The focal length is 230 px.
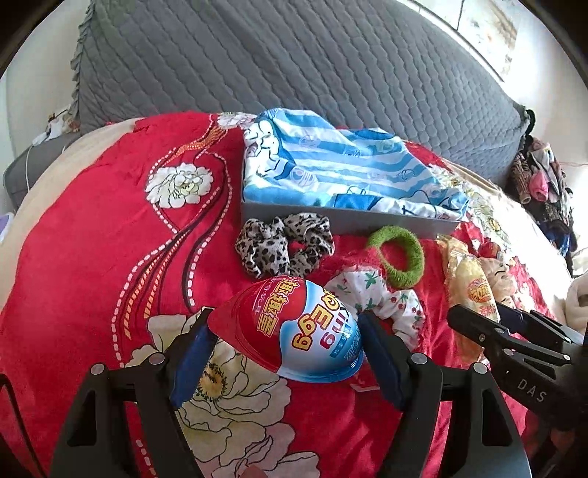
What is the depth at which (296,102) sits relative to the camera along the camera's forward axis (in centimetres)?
52.6

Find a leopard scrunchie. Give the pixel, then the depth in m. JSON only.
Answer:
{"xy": [283, 245], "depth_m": 0.181}

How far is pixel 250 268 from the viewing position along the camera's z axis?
0.178 m

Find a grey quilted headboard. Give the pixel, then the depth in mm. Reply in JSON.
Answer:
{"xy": [294, 66], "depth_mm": 453}

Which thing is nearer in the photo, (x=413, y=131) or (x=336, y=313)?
(x=336, y=313)

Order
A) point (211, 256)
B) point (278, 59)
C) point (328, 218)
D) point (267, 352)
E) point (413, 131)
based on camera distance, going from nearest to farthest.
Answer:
point (267, 352) → point (211, 256) → point (328, 218) → point (278, 59) → point (413, 131)

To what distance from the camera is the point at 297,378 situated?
0.089 m

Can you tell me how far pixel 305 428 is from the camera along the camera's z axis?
11.3 cm

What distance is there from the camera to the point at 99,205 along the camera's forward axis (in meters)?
0.188

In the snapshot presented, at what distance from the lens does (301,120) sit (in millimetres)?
340

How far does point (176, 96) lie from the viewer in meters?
0.436

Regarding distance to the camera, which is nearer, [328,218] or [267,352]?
[267,352]

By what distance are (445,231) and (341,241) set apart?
167 mm

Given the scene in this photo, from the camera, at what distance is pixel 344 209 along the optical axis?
0.224 metres

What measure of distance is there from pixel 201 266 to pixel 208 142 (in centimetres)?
24.6

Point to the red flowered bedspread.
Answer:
(91,228)

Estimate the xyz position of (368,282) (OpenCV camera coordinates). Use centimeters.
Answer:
(5.9, 2.3, 16.6)

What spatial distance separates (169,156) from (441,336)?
15.72 inches

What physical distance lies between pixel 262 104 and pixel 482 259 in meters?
0.598

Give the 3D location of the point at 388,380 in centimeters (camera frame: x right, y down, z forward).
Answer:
(3.7, 4.9, 7.1)

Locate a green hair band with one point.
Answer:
(398,254)
